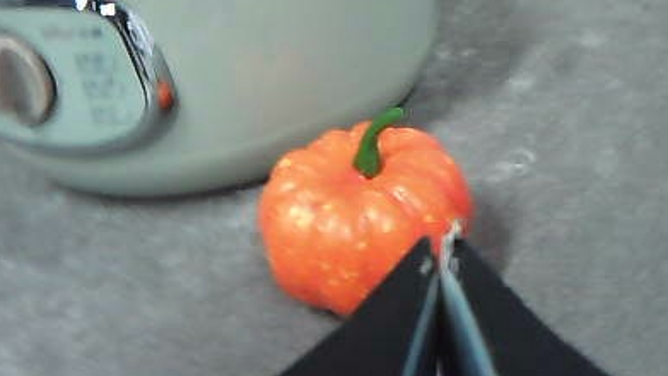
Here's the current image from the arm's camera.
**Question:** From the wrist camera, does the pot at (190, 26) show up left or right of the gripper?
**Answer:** Left

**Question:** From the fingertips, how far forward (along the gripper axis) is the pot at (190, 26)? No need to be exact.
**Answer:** 19 cm

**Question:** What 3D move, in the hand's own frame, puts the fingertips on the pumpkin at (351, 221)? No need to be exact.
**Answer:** Left: 3 cm; down: 7 cm; forward: 13 cm

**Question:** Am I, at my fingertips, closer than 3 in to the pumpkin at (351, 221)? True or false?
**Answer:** False

